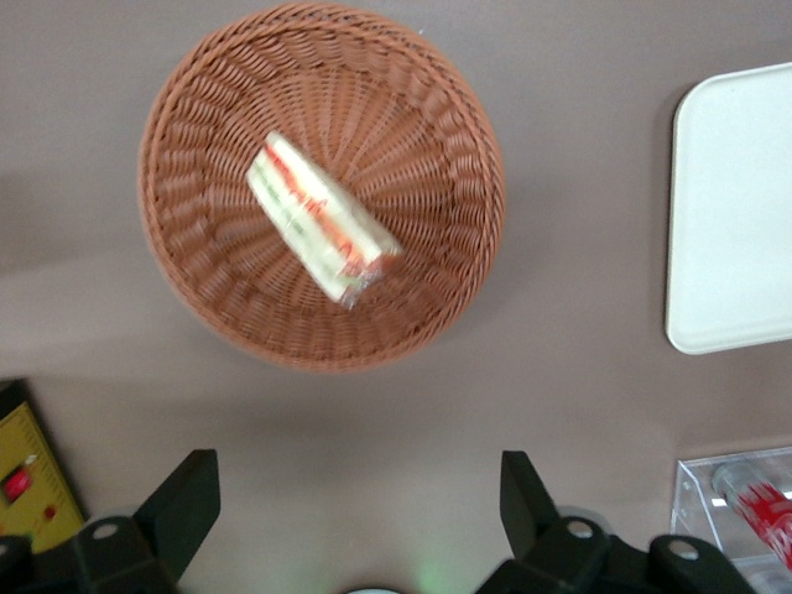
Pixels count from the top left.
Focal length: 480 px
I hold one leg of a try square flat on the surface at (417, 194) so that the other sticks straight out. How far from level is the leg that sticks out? 89 degrees
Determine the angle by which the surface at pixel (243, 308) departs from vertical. 34 degrees
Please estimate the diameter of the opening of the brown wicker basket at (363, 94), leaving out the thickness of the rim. 27 cm
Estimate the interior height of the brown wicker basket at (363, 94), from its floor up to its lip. 4 cm
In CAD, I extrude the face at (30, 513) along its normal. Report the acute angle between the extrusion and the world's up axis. 89 degrees
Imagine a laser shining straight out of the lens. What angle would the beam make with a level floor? 69 degrees
